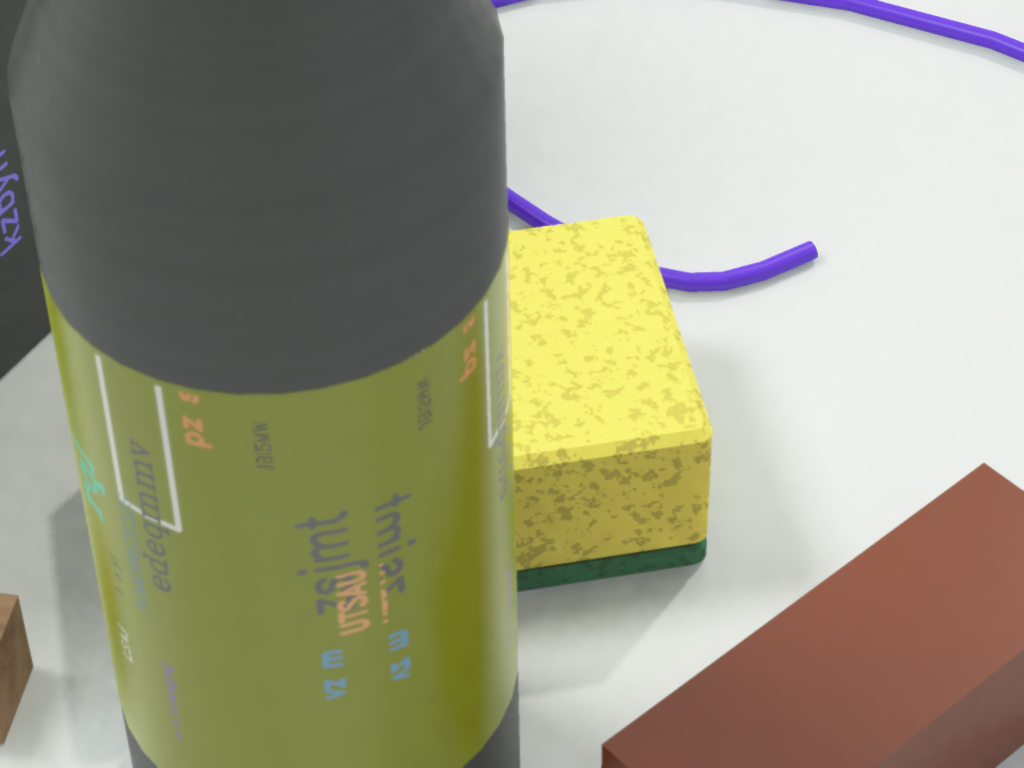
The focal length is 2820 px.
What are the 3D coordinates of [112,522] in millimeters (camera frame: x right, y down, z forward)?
(-67, 23, 472)

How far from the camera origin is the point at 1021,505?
0.567 m

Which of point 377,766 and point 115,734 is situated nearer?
point 377,766

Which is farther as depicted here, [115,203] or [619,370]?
[619,370]

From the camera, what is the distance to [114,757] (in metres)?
0.570

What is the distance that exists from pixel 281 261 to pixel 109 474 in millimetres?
67

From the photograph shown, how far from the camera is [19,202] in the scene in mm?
625

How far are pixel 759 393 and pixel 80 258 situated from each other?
24.7 cm

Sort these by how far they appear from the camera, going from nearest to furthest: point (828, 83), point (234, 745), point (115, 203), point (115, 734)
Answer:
point (115, 203) → point (234, 745) → point (115, 734) → point (828, 83)

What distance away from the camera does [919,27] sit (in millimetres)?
729

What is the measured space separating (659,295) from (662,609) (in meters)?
0.067

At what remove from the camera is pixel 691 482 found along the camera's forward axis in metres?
0.583

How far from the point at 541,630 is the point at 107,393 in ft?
0.559

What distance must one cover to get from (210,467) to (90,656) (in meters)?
0.156

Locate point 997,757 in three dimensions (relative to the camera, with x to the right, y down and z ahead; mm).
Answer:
(97, 74, 562)

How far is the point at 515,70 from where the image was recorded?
72.2cm

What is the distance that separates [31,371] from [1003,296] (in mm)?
227

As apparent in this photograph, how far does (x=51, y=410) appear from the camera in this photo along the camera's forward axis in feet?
2.097

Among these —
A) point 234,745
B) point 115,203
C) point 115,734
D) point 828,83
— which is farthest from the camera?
point 828,83

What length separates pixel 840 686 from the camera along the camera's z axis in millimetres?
535

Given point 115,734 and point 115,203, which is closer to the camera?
point 115,203

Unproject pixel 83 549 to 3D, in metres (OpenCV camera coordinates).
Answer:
(-0.093, 0.036, 0.609)

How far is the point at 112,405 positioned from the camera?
1.462ft
